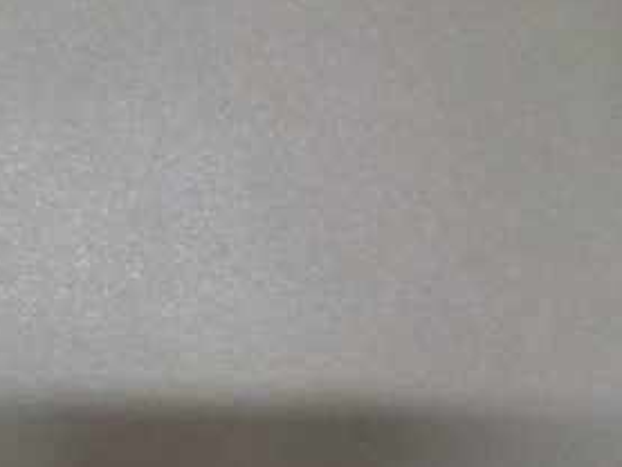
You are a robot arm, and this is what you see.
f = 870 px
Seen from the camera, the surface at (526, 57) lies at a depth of 0.168 m.
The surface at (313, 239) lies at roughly 0.158 m from the camera.
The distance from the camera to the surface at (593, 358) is 0.163 m.
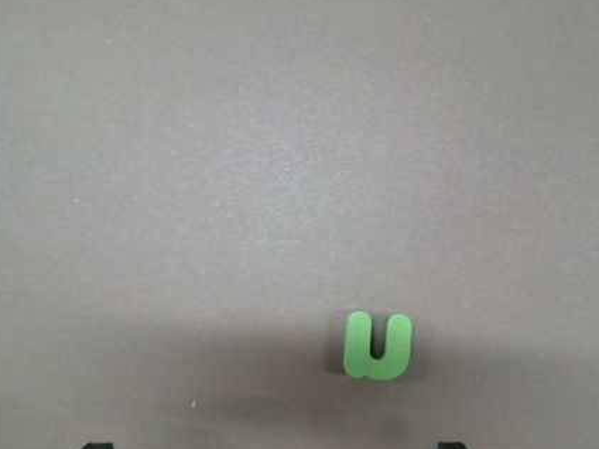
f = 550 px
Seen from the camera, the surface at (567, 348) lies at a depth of 0.200 m.
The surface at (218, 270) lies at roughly 0.205 m from the camera.
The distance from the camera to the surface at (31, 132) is 0.210 m.
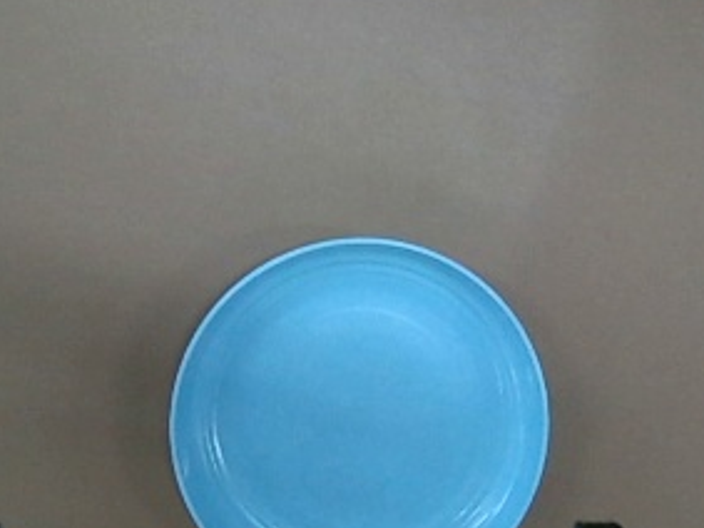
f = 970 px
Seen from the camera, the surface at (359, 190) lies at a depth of 0.522 m.
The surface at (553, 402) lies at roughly 0.542 m from the camera.
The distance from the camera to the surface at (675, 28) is 0.523 m.
